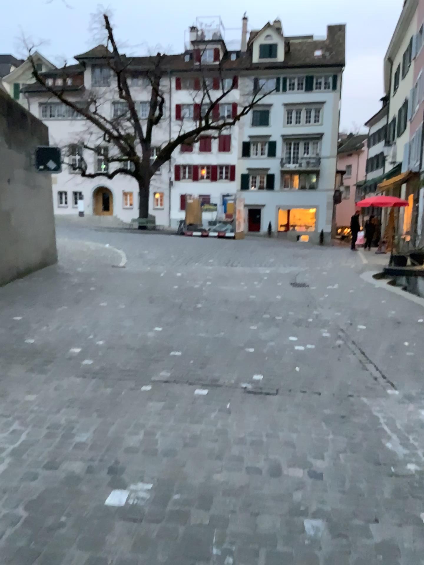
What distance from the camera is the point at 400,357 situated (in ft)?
15.4

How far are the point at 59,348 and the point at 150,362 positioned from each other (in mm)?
912

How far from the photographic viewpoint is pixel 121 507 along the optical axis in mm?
2092

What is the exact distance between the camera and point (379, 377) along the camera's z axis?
4.10 metres

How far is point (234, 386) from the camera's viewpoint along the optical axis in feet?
12.2

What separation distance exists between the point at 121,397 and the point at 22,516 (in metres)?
1.37

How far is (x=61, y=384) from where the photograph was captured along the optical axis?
3.56m

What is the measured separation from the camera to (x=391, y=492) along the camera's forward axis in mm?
2346

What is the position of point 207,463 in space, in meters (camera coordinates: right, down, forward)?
(-0.02, 0.99, 2.50)

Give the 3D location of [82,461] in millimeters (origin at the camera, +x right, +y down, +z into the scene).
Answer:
(-672, 961, 2453)

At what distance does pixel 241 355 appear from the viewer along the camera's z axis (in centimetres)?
455

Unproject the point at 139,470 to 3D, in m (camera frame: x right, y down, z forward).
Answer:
(-0.37, 0.99, 2.40)

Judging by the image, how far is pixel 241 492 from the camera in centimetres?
227

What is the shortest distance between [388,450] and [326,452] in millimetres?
387

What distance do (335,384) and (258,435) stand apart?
1249mm

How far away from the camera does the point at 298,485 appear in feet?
7.73

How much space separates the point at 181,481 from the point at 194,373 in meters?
1.67
